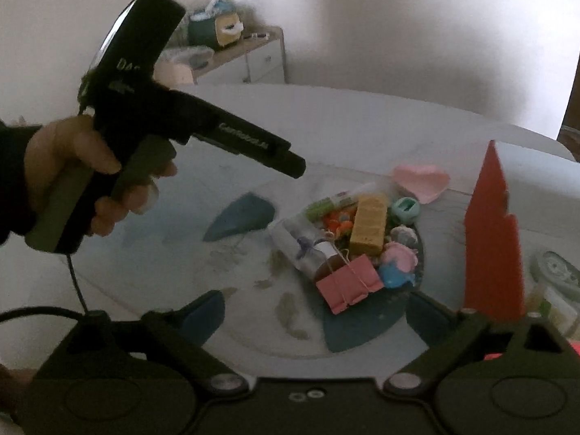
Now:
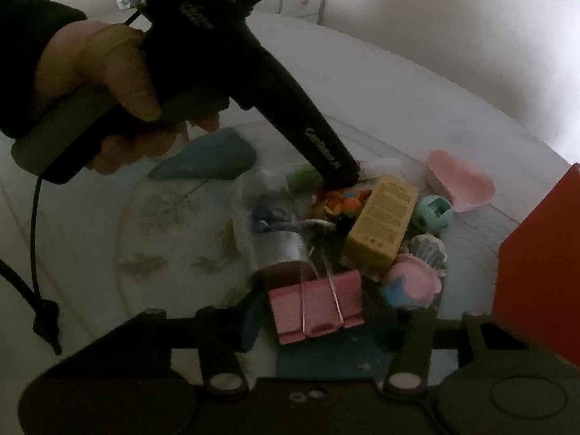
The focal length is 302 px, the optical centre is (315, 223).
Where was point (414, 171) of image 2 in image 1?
[387, 185]
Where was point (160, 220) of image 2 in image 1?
[223, 266]
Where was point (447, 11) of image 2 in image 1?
[392, 26]
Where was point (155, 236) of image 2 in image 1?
[223, 276]
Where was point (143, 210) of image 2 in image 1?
[209, 262]
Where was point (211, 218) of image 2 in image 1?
[257, 255]
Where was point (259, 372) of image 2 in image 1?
[314, 336]
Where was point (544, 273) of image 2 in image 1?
[487, 224]
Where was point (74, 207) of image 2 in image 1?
[154, 273]
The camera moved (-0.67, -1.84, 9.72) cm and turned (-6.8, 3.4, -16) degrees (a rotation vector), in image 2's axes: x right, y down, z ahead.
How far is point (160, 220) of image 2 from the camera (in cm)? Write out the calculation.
Same point in image 1: (223, 266)
Lens distortion: too large to triangulate
Estimated depth ~ 18.2 cm
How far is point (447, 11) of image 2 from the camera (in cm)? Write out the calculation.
Same point in image 1: (392, 26)
Lens distortion: too large to triangulate
Estimated depth ~ 74.1 cm
